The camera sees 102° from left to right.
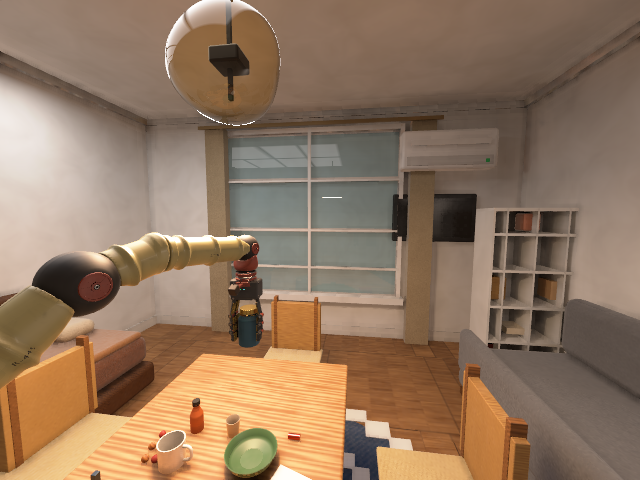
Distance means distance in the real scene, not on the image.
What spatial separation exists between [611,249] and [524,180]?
1328 millimetres

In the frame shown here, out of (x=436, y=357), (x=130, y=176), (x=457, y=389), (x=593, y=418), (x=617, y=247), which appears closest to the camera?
(x=593, y=418)

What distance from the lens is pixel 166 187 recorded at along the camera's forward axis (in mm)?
3766

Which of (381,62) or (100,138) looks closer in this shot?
(381,62)

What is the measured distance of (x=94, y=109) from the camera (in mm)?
3001

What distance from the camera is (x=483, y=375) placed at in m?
1.93

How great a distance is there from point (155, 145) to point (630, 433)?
17.220 feet

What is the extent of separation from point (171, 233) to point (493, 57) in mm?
4268

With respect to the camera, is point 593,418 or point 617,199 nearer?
point 593,418

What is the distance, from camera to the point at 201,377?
1444 millimetres

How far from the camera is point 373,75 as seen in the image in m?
2.52

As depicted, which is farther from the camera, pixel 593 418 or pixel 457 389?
pixel 457 389

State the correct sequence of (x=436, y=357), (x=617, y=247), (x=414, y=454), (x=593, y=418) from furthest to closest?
(x=436, y=357), (x=617, y=247), (x=593, y=418), (x=414, y=454)

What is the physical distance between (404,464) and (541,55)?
124.83 inches

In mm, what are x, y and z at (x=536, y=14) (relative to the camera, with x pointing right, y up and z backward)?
(1465, 1526, -1757)

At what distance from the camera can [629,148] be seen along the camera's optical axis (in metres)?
1.91

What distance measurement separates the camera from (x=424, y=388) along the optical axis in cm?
248.0

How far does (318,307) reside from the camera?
2235mm

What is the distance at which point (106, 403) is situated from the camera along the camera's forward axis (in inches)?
80.92

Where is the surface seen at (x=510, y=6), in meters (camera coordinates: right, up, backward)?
(1.241, 1.521, -1.691)

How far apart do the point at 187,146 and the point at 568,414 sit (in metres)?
4.61

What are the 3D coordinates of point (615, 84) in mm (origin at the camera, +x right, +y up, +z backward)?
(2303, 1212, -2023)

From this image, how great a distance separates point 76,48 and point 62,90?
0.85 metres
